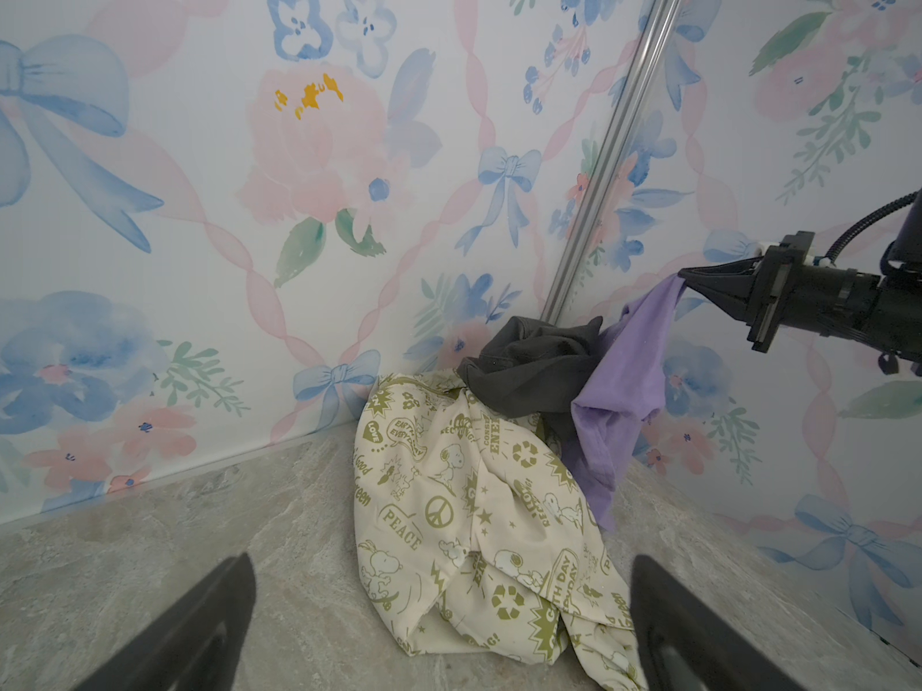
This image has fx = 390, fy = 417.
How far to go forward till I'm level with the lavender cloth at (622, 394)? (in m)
That'd be 0.288 m.
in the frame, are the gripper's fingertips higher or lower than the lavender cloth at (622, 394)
The gripper's fingertips are lower in the frame.
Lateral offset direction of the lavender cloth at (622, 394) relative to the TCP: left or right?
Right, I think.
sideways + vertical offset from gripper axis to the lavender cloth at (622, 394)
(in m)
Go 0.201 m to the right and 0.133 m down.
